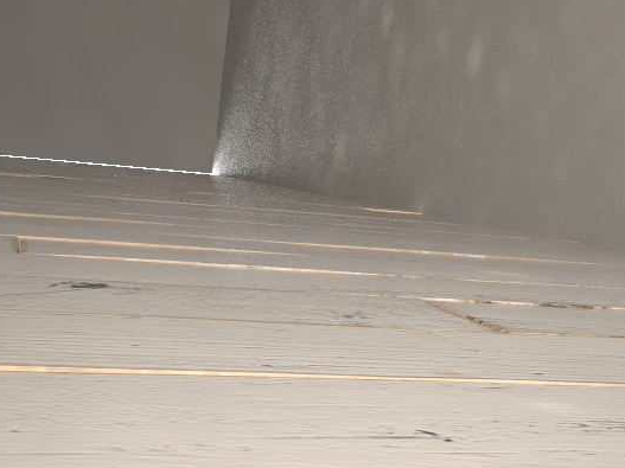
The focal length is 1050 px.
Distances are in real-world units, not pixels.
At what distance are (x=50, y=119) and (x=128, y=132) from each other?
1.30ft

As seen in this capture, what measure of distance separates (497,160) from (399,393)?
1.88 metres

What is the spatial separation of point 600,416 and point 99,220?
3.32ft

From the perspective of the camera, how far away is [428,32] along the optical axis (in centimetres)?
276

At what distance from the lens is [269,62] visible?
4.52m

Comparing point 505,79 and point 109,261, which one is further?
point 505,79

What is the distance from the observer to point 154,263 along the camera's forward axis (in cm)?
95

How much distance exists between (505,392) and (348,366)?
80mm

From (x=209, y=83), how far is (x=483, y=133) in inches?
132

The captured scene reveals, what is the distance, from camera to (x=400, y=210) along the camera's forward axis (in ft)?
8.88

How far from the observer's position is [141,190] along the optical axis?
2565 millimetres

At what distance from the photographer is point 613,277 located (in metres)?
1.22

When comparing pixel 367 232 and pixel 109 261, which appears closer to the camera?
pixel 109 261

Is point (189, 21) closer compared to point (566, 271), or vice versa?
point (566, 271)

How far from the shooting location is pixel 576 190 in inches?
78.0

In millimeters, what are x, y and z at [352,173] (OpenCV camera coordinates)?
(127, -190, 3301)

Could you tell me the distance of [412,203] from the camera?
280cm

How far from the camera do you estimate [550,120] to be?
209 cm

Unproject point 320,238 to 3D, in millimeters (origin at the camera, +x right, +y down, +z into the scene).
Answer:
(11, 6, 1422)

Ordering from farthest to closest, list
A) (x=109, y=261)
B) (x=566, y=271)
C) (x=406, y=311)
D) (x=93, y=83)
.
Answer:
1. (x=93, y=83)
2. (x=566, y=271)
3. (x=109, y=261)
4. (x=406, y=311)

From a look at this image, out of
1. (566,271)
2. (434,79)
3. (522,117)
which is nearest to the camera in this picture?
(566,271)

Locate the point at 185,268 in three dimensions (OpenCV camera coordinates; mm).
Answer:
(-110, 29, 930)

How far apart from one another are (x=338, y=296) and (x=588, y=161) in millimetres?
1243
